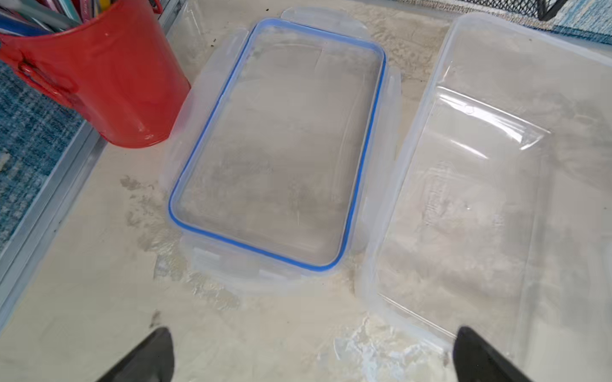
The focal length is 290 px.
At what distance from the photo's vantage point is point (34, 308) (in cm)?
22.3

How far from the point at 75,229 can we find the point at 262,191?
15.6cm

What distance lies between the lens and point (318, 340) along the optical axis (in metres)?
0.21

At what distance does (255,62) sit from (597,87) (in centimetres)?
36.2

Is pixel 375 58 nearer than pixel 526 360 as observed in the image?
No

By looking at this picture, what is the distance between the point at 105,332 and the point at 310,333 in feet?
0.49

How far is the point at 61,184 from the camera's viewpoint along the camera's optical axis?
284 mm

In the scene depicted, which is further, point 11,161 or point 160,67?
point 11,161

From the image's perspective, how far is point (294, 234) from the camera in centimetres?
23.9

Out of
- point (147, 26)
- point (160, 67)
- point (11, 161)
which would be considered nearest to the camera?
point (147, 26)

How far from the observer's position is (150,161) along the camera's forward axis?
0.27 m

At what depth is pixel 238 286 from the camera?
0.23 m

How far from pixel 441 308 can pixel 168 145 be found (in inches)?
10.54

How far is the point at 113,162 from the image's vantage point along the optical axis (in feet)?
0.88

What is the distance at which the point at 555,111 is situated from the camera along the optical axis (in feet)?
0.91

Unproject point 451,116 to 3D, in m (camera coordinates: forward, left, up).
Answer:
(0.277, -0.145, 0.070)

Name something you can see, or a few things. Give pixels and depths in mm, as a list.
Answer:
- shallow box (517, 194): 251 mm
- blue-rimmed lid (281, 141): 270 mm

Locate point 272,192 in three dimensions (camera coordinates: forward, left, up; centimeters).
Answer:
(25.2, 3.0, 0.0)
